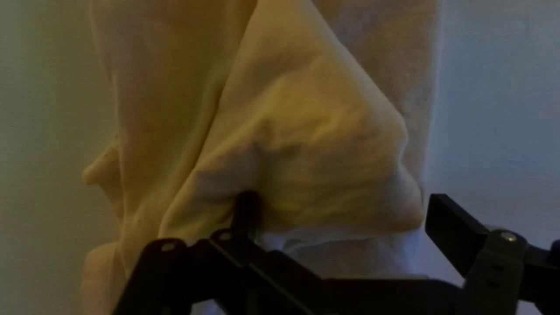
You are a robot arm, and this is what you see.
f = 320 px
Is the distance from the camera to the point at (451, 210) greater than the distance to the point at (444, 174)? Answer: No.
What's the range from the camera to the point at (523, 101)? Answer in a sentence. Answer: It's about 16.8 centimeters away.
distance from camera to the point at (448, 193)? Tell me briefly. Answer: Looks like 18.2 centimeters.
